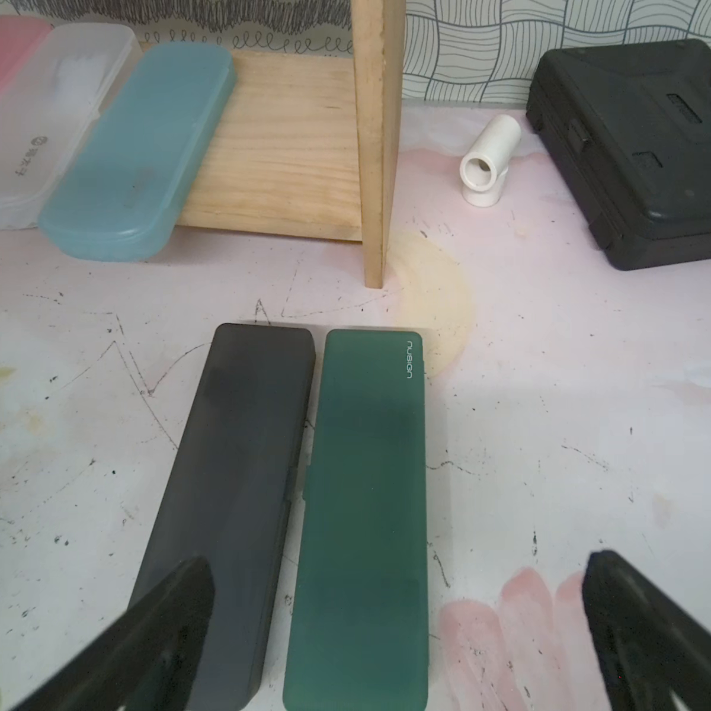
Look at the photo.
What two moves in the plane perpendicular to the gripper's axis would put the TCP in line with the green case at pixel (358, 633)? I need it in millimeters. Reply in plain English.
The in-plane displacement from the gripper axis to the green case at pixel (358, 633) amounts to 19mm to the left and 117mm down.
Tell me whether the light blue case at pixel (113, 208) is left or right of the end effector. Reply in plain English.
Relative to the gripper, the light blue case at pixel (113, 208) is on the left.
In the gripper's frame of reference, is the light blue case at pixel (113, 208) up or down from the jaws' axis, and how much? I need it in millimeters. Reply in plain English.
The gripper's vertical error to the light blue case at pixel (113, 208), expressed in its own frame, is 50mm up.
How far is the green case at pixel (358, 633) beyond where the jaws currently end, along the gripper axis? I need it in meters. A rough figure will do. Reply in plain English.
The along-axis distance from the fingertips to the green case at pixel (358, 633) works out to 0.05m.
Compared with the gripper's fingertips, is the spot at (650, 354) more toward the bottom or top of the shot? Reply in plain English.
The spot at (650, 354) is nearer the top of the shot than the gripper's fingertips.
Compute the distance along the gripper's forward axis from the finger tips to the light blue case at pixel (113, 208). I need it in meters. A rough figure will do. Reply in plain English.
The remaining forward travel before the fingers are even with the light blue case at pixel (113, 208) is 0.19m.
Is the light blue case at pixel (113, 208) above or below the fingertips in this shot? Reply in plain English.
The light blue case at pixel (113, 208) appears above the fingertips in the shot.
